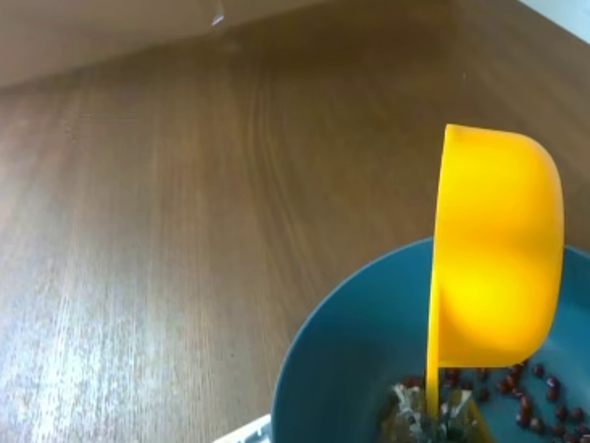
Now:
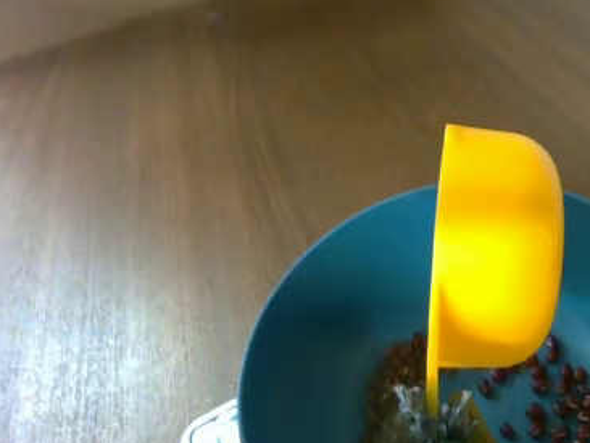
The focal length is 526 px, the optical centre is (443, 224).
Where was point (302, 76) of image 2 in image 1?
[318, 112]
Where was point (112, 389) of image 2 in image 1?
[131, 407]
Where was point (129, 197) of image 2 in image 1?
[150, 221]
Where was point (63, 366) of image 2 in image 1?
[84, 383]
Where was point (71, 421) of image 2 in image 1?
[91, 437]
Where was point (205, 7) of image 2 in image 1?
[226, 38]
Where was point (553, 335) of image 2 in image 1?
[553, 374]
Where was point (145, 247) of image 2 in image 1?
[165, 271]
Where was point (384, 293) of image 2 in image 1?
[399, 330]
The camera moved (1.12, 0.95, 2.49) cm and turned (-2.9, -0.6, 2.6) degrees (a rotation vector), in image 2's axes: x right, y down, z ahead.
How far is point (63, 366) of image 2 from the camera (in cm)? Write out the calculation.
In image 1: (84, 383)
Lens distortion: small
Corrected for the turn = (84, 383) rotated by (2.9, 0.6, -2.6) degrees = (104, 369)
Disparity in x = 104 − 63 = 41 px
Pixels from centre = 104 − 443 = -339 px
Depth = (focal length × move right − pixels from centre × move ahead) / disparity = (526 × 1.12 − (-339) × 2.49) / 41 = (589.12 − (-844.11)) / 41 = 1433.23 / 41 = 35.0 cm
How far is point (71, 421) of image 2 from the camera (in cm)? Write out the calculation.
In image 1: (91, 437)
Lens distortion: small
Corrected for the turn = (91, 437) rotated by (2.9, 0.6, -2.6) degrees = (115, 420)
Disparity in x = 115 − 71 = 44 px
Pixels from centre = 115 − 443 = -328 px
Depth = (focal length × move right − pixels from centre × move ahead) / disparity = (526 × 1.12 − (-328) × 2.49) / 44 = (589.12 − (-816.72)) / 44 = 1405.84 / 44 = 32.0 cm
